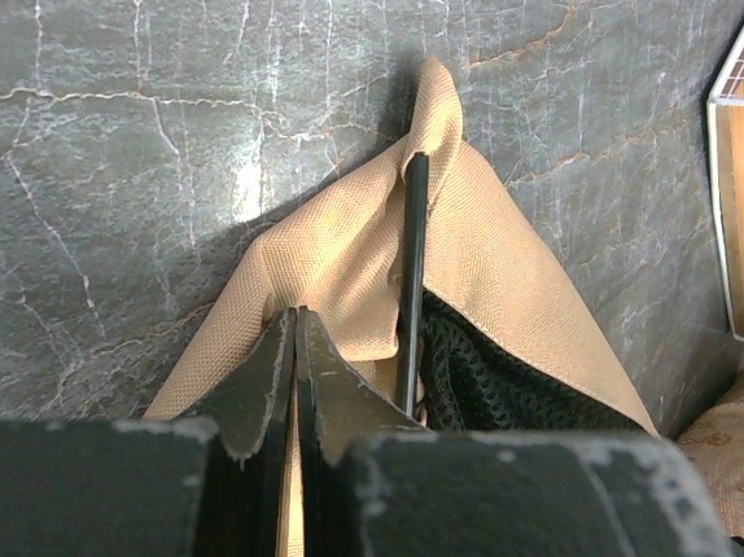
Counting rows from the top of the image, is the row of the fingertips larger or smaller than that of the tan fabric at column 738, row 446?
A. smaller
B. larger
A

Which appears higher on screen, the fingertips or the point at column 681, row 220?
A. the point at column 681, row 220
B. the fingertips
A

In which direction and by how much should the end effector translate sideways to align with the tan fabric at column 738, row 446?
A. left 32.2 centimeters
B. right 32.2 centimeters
B

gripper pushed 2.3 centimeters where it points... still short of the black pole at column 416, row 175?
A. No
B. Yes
B

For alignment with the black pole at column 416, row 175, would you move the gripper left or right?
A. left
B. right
B

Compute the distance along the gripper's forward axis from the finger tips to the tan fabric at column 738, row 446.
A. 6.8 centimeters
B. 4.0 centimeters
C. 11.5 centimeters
A

